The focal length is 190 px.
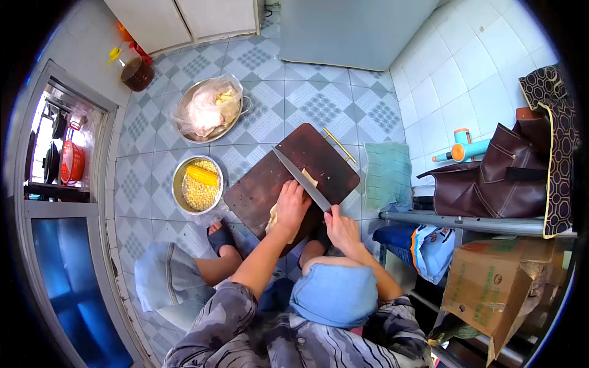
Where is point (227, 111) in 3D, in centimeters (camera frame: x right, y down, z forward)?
(-26.8, -29.8, 64.3)

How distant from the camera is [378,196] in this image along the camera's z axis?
747 mm

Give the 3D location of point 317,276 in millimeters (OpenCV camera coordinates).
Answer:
(32, 144, 287)

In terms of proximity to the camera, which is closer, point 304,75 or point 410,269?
point 410,269

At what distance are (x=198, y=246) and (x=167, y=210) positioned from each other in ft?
0.672

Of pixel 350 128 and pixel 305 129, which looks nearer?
pixel 305 129

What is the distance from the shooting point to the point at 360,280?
25.8cm

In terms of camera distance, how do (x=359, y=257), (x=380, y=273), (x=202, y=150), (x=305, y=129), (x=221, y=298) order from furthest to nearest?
(x=202, y=150) → (x=305, y=129) → (x=359, y=257) → (x=380, y=273) → (x=221, y=298)

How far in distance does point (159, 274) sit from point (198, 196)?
0.466m

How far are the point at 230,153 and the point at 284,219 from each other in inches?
15.66

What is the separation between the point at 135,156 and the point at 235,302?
0.881 m

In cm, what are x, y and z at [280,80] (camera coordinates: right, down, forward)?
(-7.9, -48.7, 74.0)

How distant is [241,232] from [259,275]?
36.9 centimetres

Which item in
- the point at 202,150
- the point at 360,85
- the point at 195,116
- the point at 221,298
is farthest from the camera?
the point at 360,85

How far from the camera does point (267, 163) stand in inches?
21.80

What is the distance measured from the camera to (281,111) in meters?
0.732

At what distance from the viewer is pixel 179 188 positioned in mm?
666

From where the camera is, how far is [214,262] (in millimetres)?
510

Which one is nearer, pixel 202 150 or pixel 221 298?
pixel 221 298

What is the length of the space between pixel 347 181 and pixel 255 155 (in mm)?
365

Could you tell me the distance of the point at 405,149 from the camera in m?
0.766

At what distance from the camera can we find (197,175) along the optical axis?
2.146 feet

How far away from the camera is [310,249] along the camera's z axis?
662 mm
